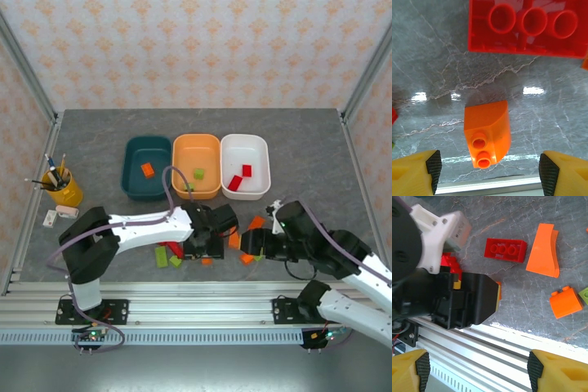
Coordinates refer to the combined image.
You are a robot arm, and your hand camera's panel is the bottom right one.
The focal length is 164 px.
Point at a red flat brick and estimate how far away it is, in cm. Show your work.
Location: (505, 250)
Edge pixels: (485, 246), (525, 252)
Size in pixels = √((525 − 485)² + (252 − 246)²) = 40 px
Physical size ≈ 6.7 cm
Depth = focal length × physical size / size in pixels = 164 × 6.7 / 40 = 27.5 cm
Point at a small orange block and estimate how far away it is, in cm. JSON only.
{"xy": [566, 302], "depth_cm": 20.2}
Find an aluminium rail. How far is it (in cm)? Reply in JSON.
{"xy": [509, 350], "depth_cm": 28.5}
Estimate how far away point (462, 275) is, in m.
0.190
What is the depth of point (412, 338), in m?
0.443
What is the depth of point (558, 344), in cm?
23.5
